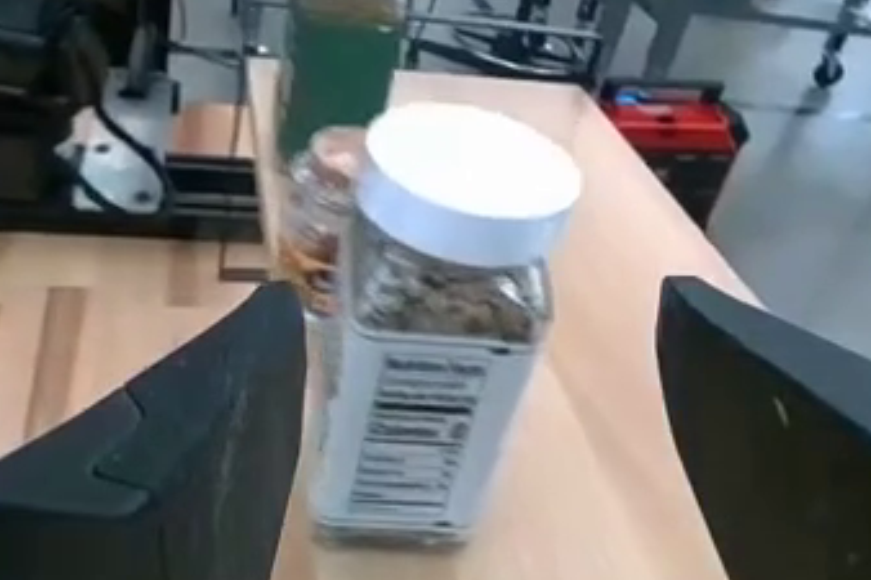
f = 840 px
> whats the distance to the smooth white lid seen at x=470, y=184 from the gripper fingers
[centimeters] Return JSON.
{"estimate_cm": 6.0}
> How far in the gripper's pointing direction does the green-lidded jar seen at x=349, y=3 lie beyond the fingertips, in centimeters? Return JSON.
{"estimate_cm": 22.2}
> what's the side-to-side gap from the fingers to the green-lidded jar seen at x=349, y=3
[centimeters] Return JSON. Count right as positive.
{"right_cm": -3.4}
